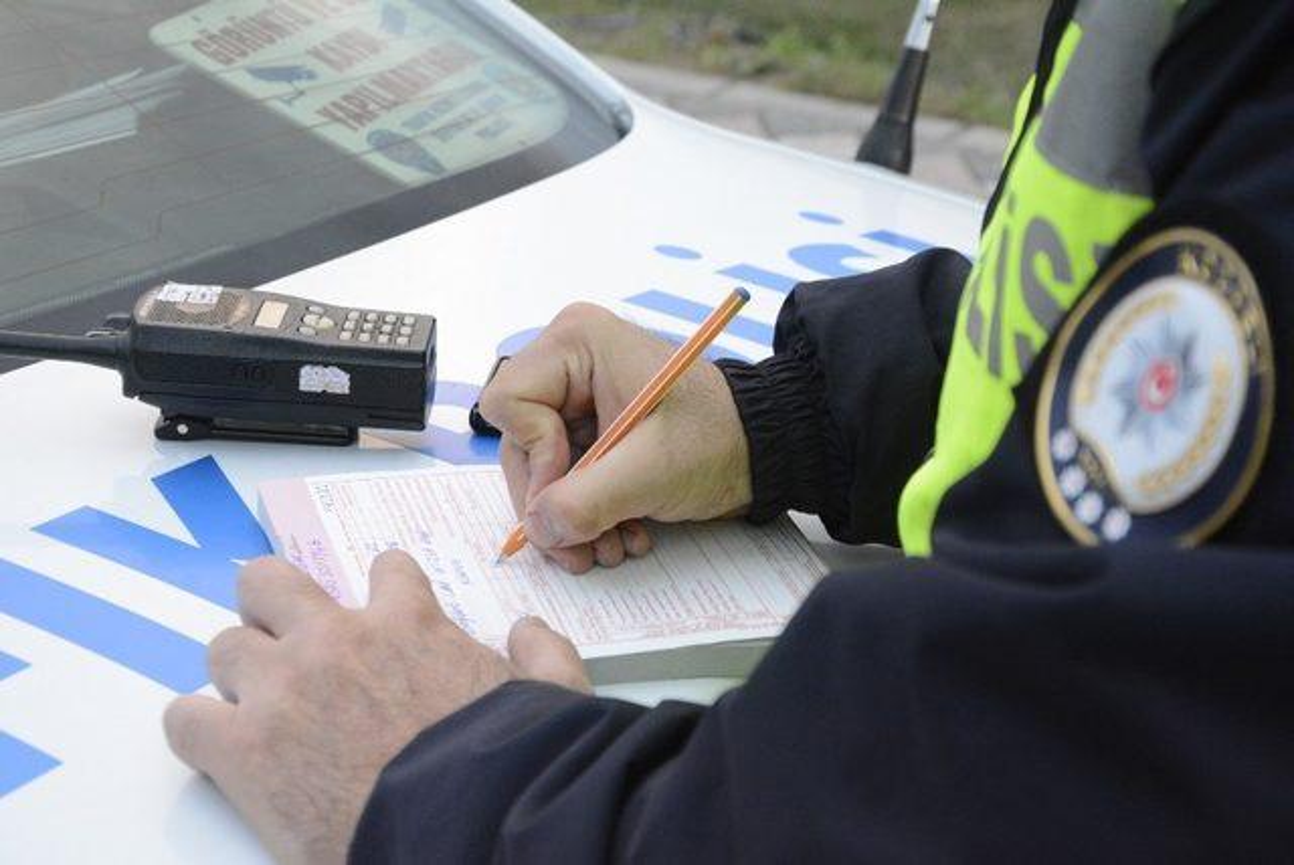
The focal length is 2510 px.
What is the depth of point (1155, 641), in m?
0.661
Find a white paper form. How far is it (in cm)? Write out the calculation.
Position in the image: (532, 585)
Opposite edges: (265, 516), (799, 601)
Span in the image = √((799 − 265)² + (601 − 516)²) = 541 px
Actual span ≈ 19.4 cm
Distance = focal length × actual span ÷ span in the image = 2510 × 19.4 ÷ 541 = 90.0 cm
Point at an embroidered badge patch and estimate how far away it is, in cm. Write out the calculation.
Position in the image: (1157, 395)
Opposite edges: (1117, 540), (1206, 233)
Span in the image = √((1206 − 1117)² + (540 − 233)²) = 320 px
Actual span ≈ 8.7 cm
Distance = focal length × actual span ÷ span in the image = 2510 × 8.7 ÷ 320 = 68.2 cm
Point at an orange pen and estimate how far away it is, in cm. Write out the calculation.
Position in the image: (650, 395)
Opposite edges: (500, 560), (747, 292)
Span in the image = √((747 − 500)² + (560 − 292)²) = 364 px
Actual span ≈ 13.5 cm
Distance = focal length × actual span ÷ span in the image = 2510 × 13.5 ÷ 364 = 93.1 cm
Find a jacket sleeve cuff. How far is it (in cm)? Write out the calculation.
Position in the image: (783, 431)
Opposite edges: (775, 356), (791, 510)
Span in the image = √((791 − 775)² + (510 − 356)²) = 155 px
Actual span ≈ 6.0 cm
Distance = focal length × actual span ÷ span in the image = 2510 × 6.0 ÷ 155 = 97.2 cm
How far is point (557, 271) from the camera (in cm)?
115.6
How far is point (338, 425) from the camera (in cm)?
97.7
